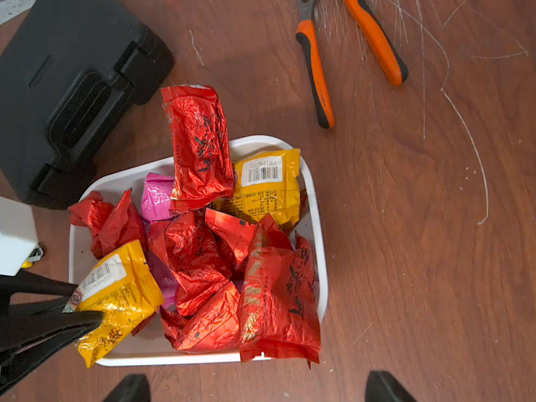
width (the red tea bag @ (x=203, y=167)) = 4.4 centimeters
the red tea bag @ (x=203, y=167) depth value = 26.0 centimeters
